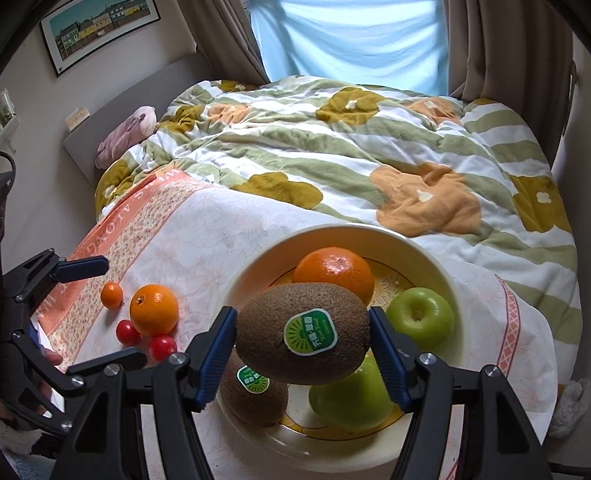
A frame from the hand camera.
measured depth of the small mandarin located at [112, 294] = 9.5 in
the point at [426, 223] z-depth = 17.2 in
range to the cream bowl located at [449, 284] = 6.0 in
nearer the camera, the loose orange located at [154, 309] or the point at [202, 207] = the loose orange located at [154, 309]
